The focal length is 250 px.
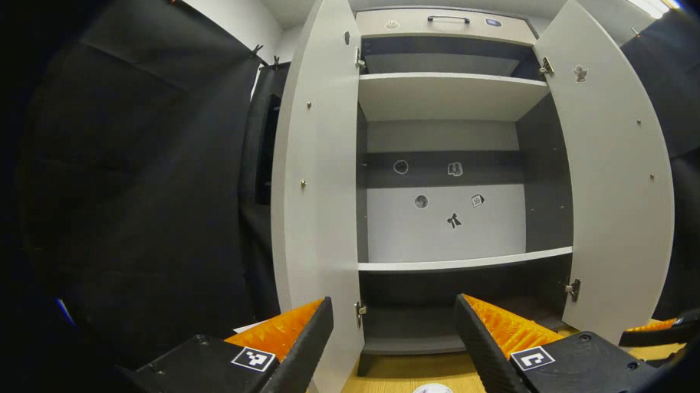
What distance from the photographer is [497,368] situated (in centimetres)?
5.9

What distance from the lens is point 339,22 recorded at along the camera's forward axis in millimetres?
325

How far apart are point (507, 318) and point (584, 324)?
1.306ft

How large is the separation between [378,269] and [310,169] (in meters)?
0.236

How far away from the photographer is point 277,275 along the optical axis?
0.204 meters

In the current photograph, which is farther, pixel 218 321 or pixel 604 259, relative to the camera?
pixel 218 321

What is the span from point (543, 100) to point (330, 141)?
0.528 meters

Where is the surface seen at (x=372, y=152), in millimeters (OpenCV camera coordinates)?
(62, -145, 694)

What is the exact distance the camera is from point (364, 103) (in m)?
0.595

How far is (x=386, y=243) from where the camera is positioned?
0.678m

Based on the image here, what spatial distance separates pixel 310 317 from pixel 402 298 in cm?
54.5

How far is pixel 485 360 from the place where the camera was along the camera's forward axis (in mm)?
73

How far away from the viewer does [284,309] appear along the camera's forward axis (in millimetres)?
201

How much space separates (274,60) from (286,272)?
1297 millimetres

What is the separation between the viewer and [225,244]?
2.686 ft

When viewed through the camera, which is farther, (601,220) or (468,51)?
(468,51)

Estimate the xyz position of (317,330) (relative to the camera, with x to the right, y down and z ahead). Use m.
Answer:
(-0.022, 0.086, 0.120)

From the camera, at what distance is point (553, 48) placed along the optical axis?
11.62 inches

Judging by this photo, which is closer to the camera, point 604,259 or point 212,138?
point 604,259

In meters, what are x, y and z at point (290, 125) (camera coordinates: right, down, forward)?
(-0.058, -0.074, 0.215)

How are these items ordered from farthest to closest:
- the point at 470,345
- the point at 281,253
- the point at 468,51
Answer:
1. the point at 468,51
2. the point at 281,253
3. the point at 470,345

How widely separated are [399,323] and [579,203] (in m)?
0.475

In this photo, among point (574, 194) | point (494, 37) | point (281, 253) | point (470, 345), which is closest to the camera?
point (470, 345)
